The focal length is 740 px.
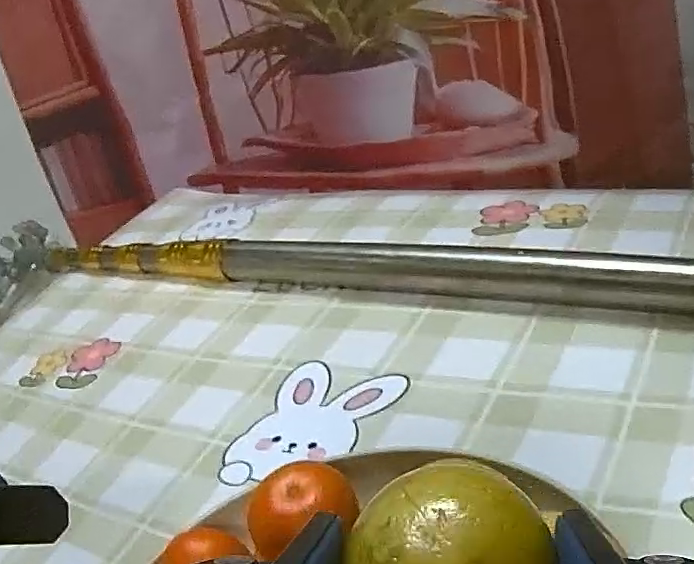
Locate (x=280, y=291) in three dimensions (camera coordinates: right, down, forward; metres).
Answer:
(-0.045, 0.006, 0.509)

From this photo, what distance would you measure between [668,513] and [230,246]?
36.0 centimetres

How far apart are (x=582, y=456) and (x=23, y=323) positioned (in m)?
0.49

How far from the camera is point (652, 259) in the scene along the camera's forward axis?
361 mm

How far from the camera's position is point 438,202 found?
57.3cm

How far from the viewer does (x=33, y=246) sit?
726 millimetres

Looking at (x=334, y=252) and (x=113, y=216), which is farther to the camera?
(x=113, y=216)

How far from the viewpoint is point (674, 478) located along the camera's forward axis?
0.27 metres

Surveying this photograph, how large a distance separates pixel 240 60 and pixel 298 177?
0.15 metres

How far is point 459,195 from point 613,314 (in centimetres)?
22.0

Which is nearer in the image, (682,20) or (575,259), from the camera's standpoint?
(575,259)

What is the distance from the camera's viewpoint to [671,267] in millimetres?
352

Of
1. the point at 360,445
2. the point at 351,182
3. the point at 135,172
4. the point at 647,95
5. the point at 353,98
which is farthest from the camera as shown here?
the point at 135,172

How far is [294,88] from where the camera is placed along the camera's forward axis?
0.81 meters

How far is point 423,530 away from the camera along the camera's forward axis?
12.1 centimetres

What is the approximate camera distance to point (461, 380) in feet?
1.22

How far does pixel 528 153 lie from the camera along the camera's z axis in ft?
2.43

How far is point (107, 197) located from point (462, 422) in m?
0.80

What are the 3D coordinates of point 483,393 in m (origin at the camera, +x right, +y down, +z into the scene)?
(0.066, 0.054, 0.357)

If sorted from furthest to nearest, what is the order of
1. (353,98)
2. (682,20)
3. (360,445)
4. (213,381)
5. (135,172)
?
(135,172)
(353,98)
(682,20)
(213,381)
(360,445)

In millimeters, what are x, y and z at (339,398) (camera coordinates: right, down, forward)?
(-4, 60, 386)

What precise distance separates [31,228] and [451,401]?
597 mm

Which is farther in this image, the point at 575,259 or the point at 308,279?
the point at 308,279
